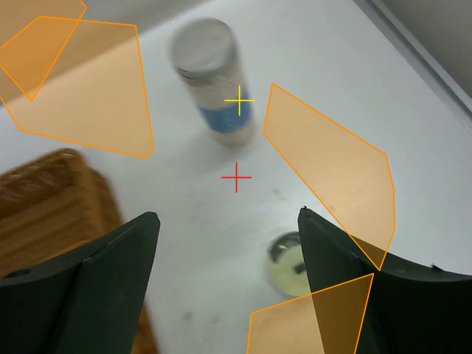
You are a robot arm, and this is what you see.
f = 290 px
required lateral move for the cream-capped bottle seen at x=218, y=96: left
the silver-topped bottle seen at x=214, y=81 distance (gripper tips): 14.4 cm
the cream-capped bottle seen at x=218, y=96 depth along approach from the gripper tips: 15.0 cm
